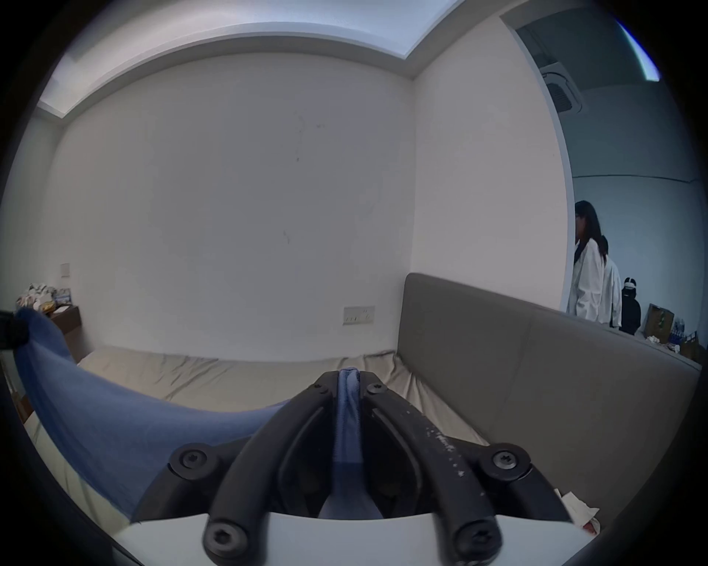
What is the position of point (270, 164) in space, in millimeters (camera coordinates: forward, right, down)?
(862, -410, -582)

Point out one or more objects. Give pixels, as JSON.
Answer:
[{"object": "shirt", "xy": [347, 420]}, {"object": "grey headboard", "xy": [537, 363]}]

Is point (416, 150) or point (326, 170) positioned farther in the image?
point (416, 150)

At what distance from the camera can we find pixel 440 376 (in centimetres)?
79.8

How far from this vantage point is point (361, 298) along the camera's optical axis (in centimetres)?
111.9

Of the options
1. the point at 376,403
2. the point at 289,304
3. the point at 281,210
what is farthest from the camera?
the point at 289,304

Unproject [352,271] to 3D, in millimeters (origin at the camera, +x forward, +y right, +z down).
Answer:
(1081, -8, -63)

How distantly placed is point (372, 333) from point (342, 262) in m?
0.442

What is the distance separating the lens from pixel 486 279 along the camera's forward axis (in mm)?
668

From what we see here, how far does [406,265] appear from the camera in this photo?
1.165m

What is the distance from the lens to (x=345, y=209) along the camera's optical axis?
3.329ft

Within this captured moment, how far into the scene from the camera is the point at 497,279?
2.042 ft

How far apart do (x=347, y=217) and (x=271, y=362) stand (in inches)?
33.70

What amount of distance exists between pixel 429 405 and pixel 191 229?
135.7 cm

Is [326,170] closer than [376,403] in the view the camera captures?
No

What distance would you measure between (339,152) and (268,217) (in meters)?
0.492

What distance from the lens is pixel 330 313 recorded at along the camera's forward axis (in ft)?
3.553

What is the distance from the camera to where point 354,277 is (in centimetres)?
109.0
